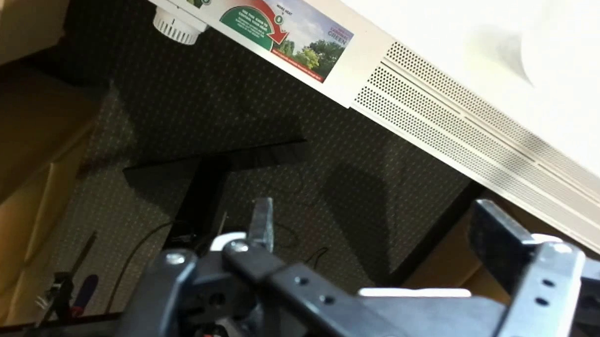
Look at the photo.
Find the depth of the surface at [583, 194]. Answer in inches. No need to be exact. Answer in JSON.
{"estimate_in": 24}
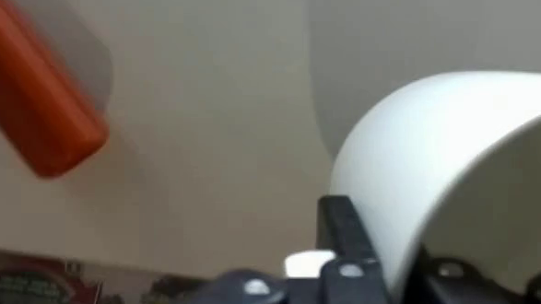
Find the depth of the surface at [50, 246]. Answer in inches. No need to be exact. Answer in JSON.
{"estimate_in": 10}
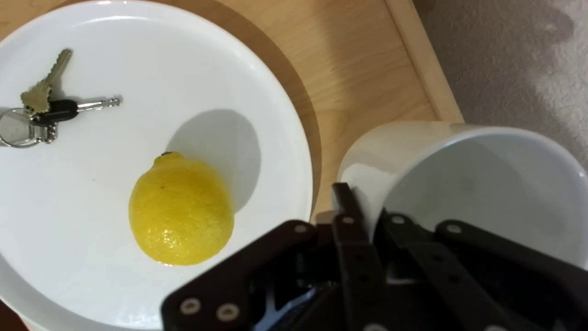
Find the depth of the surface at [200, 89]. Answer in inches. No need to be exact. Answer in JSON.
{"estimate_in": 10}
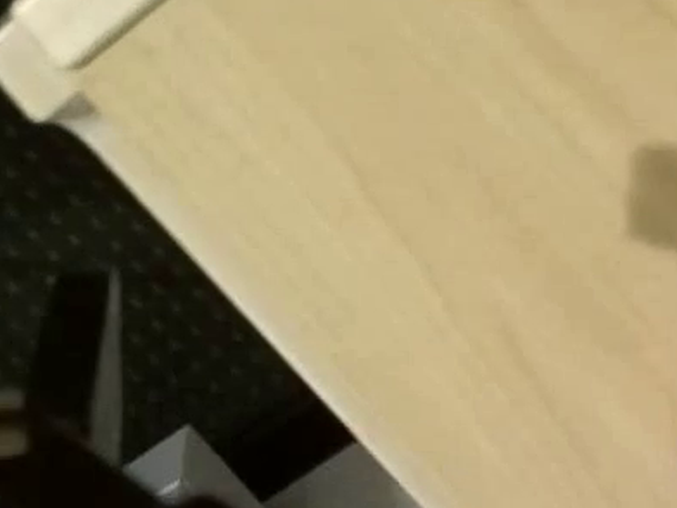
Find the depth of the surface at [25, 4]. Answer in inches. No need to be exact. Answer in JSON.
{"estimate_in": 10}
